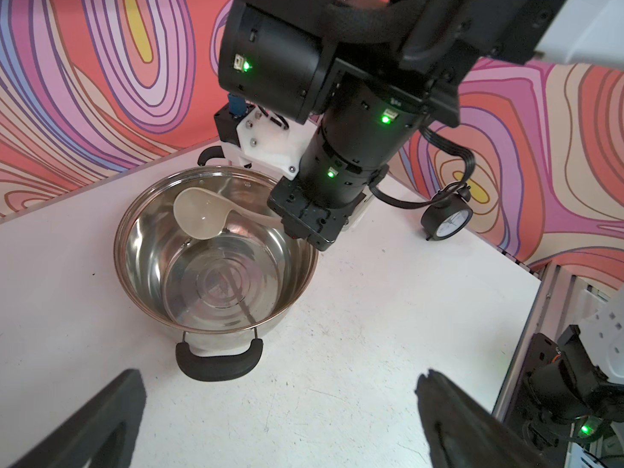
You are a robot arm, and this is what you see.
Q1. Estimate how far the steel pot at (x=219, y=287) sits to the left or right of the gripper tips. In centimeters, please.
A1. 10.0 centimeters left, roughly.

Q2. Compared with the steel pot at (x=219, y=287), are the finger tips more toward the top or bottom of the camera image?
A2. The finger tips are closer to the bottom edge than the steel pot at (x=219, y=287).

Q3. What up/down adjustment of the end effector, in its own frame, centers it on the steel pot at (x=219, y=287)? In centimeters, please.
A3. For the arm to point straight at the steel pot at (x=219, y=287), its up/down shift in the end effector's frame is 20.2 centimeters down.

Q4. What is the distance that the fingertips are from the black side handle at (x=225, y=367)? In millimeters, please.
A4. About 202 millimeters from the black side handle at (x=225, y=367).

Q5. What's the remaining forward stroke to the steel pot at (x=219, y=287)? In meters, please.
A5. 0.303 meters along the approach axis.

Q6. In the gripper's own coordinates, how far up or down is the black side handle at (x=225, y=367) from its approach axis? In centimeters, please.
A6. The up/down offset of the black side handle at (x=225, y=367) from the tool axis, in the gripper's own frame, is 15.0 centimeters down.

